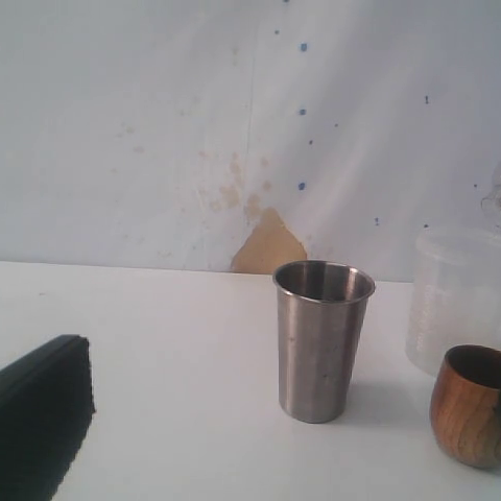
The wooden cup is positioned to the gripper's right.
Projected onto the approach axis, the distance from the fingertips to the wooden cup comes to 214mm.
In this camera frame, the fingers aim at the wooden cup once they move down.
